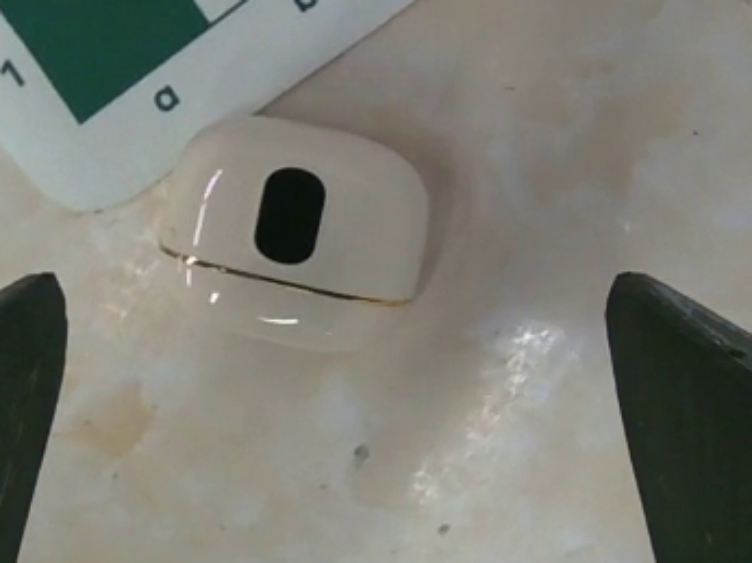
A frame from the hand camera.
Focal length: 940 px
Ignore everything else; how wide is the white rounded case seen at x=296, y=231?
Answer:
Just about 2.1 inches.
